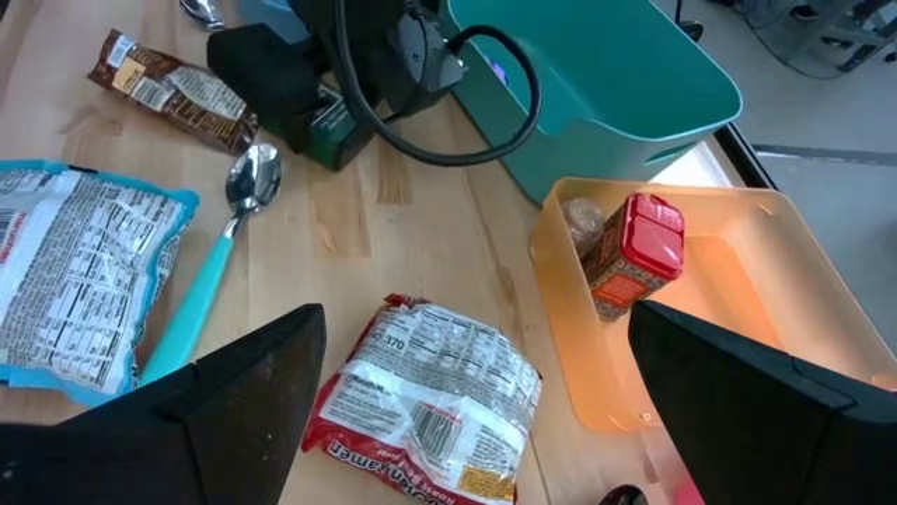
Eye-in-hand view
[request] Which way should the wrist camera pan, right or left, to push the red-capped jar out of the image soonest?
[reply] Left.
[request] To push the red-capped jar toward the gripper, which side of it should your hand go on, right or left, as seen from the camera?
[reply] Right.
